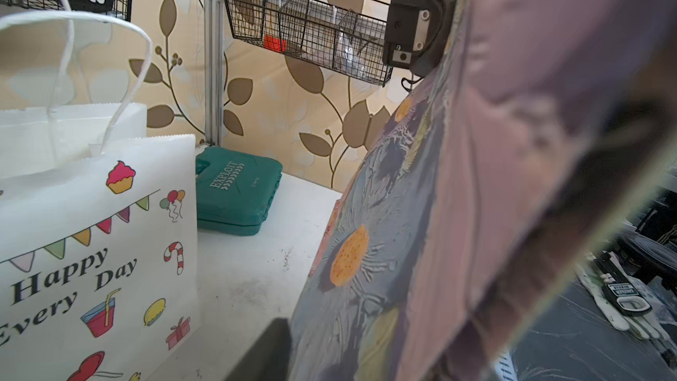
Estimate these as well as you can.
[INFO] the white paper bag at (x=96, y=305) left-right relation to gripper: left
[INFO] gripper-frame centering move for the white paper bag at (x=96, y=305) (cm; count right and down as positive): -22, 10
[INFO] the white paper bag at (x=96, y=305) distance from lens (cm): 22
